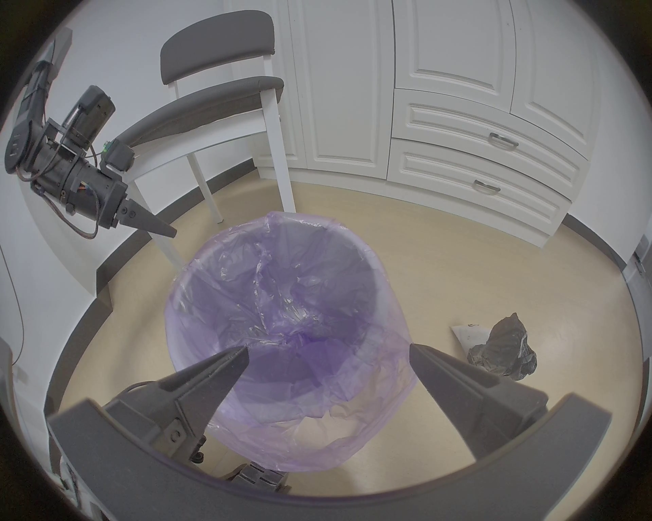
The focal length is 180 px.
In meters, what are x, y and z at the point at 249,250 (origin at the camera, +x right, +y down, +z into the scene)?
(-0.107, -0.014, 0.234)

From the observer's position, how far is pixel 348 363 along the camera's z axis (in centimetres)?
11.4

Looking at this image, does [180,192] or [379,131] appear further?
[180,192]

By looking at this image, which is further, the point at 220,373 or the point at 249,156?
the point at 249,156

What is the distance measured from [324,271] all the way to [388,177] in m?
0.640

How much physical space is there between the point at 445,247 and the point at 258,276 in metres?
0.569

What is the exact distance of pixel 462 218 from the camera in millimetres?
623

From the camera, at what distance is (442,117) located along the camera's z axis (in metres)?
0.415

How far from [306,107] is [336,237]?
74.6 cm

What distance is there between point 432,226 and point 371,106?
1.648 feet

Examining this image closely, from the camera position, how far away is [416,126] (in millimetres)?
482

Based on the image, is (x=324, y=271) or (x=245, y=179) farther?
(x=245, y=179)

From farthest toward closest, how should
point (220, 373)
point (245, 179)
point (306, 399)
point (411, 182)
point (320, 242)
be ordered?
point (245, 179), point (411, 182), point (320, 242), point (306, 399), point (220, 373)

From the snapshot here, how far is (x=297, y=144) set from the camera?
75.5 cm

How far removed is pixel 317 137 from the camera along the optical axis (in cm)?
69.4

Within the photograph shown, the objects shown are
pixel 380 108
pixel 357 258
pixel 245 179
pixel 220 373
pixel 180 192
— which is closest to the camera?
pixel 220 373

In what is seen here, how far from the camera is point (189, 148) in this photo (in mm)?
229

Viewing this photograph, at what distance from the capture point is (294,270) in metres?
0.249

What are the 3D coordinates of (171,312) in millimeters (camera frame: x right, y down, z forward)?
(-160, 54, 143)

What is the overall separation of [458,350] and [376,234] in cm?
41.2

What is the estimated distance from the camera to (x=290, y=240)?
0.235m

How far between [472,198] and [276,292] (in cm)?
77.0

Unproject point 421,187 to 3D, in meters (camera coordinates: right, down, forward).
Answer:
(0.395, -0.302, 0.637)
